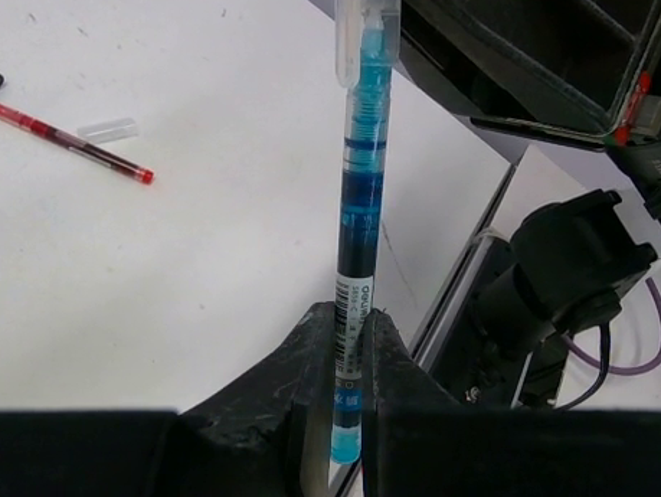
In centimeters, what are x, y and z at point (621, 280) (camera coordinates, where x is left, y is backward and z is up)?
(-19.0, -35.5, -2.1)

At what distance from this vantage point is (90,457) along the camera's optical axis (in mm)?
34

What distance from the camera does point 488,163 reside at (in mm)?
633

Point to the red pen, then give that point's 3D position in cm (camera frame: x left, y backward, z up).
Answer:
(72, 144), at (18.1, -41.2, 7.3)

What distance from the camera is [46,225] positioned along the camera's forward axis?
1.230ft

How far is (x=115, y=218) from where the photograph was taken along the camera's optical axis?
39.9 cm

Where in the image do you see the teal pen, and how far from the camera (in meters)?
(360,185), 0.129 meters

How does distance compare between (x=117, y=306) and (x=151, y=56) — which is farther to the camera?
(x=151, y=56)

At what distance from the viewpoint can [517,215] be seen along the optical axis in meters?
0.581

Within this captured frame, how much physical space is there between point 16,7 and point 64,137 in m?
0.143

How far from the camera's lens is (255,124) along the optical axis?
50.9cm

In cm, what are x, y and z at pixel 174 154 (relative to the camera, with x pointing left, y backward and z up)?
(12.0, -45.2, 7.3)

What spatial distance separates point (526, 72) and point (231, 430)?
10.2cm

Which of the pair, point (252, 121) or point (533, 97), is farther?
point (252, 121)

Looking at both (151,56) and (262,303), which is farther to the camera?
(151,56)

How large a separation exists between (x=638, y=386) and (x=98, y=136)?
1.735 ft

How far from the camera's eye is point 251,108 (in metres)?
0.518

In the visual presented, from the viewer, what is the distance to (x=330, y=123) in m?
0.554

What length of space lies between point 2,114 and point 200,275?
6.88 inches
